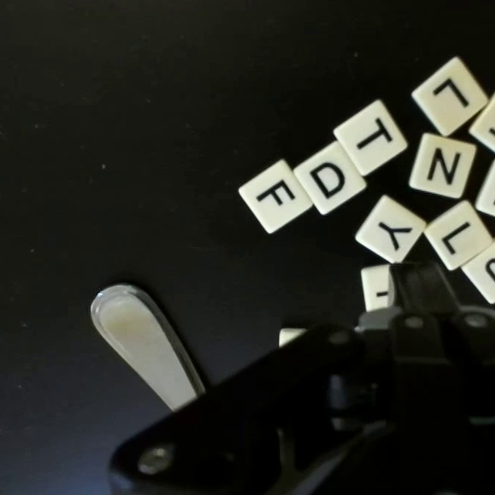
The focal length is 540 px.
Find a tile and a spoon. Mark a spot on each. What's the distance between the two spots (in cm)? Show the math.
Tile: pixel (373, 287), depth ≈ 19.5 cm
Spoon: pixel (142, 344), depth ≈ 19.7 cm
Offset across the image ≈ 8.6 cm
Depth offset = 19.7 - 19.5 = 0.2 cm
Total distance = √(offset across the image² + depth offset²) = √(8.6² + 0.2²) = 8.6 cm
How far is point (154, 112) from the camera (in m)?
0.177
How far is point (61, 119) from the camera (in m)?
0.176
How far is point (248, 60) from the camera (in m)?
0.174
